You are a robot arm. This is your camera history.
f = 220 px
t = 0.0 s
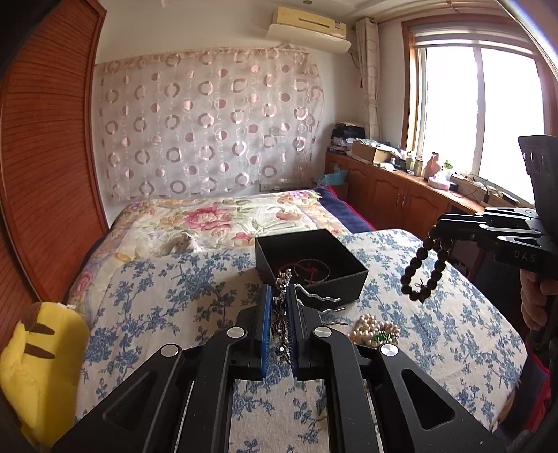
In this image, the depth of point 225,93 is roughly 162 cm.
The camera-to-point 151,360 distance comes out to 6 cm.
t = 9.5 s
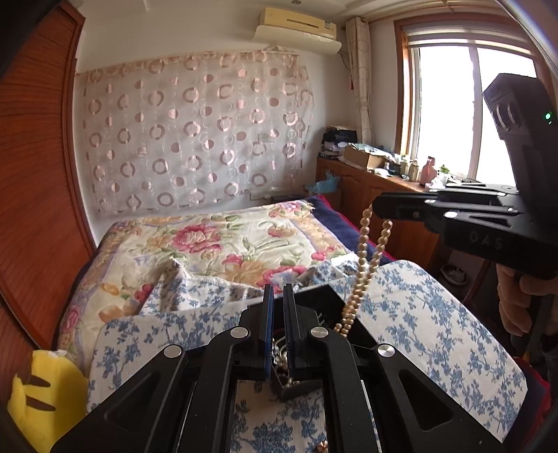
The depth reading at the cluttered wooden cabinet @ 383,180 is 146 cm.
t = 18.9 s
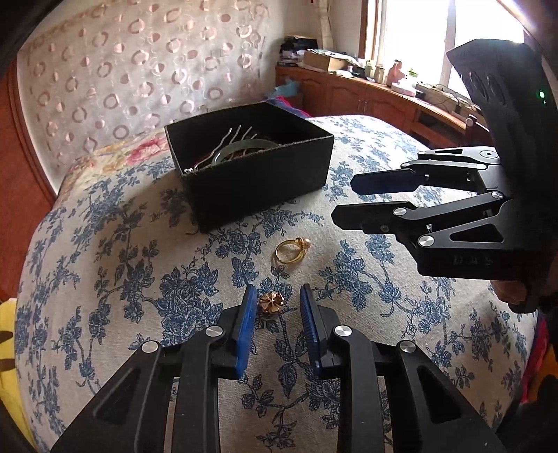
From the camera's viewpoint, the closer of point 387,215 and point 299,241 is point 387,215.
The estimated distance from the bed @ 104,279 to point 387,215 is 21 cm.
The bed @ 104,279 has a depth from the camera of 13 cm.
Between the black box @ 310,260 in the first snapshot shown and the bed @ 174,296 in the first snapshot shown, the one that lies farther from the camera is the black box.
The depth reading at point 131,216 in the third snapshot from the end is 105 cm.
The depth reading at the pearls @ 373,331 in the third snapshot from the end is 23 cm.
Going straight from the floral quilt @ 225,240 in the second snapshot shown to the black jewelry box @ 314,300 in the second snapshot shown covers 84 cm.
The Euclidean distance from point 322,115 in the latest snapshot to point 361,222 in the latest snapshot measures 178 cm.
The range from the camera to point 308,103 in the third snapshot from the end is 189 cm.
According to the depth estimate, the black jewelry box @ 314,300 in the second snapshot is 31 cm from the camera.
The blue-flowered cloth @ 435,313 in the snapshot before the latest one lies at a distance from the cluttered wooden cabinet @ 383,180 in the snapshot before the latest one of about 138 cm.
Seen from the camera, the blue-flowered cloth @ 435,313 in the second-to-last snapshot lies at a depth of 31 cm.
